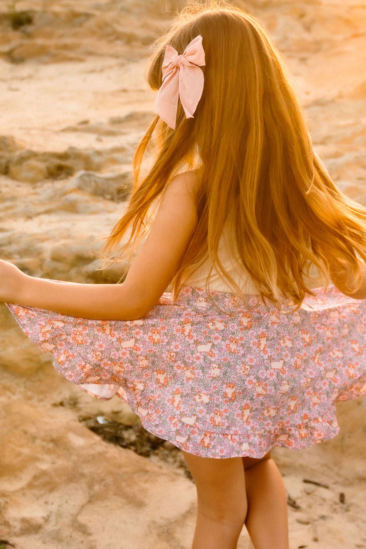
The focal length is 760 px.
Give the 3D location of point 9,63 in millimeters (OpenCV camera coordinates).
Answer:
(-1428, -1740, 6195)

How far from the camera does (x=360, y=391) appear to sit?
84.5 inches

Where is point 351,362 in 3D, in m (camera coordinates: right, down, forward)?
(0.45, 0.23, 2.04)

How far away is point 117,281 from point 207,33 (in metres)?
1.79

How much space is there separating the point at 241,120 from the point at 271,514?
3.36ft

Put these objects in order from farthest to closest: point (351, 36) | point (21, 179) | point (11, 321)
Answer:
point (351, 36), point (21, 179), point (11, 321)

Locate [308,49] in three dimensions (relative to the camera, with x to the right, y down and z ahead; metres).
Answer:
(1.05, -1.88, 6.20)

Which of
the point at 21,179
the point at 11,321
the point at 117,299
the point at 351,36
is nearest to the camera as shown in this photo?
the point at 117,299

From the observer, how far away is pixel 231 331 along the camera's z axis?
1.86m

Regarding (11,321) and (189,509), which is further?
(11,321)

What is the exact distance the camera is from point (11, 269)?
5.99 feet

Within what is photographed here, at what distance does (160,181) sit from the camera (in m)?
1.89

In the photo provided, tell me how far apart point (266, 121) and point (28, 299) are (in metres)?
0.71

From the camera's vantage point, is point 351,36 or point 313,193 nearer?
point 313,193

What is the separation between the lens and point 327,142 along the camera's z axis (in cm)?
447

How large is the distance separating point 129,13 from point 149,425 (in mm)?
5681

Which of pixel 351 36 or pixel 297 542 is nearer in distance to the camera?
pixel 297 542

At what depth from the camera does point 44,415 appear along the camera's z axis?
2.94m

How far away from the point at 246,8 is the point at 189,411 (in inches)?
231

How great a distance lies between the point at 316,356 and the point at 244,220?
1.39ft

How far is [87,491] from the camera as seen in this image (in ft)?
8.76

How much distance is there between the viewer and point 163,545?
2.51 metres

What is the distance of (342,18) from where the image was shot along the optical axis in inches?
258
